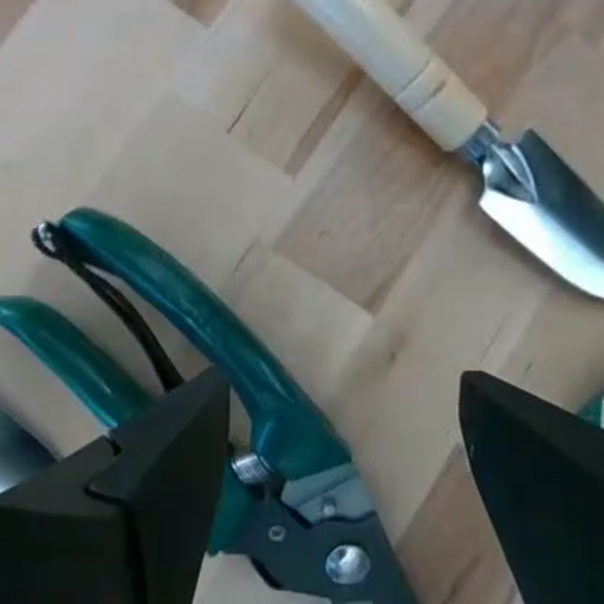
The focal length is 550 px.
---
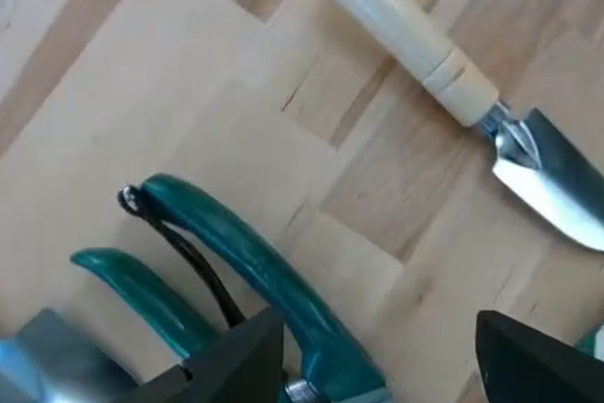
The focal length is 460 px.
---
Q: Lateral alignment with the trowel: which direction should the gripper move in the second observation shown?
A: Right.
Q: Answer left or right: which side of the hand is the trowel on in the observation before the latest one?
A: Right.
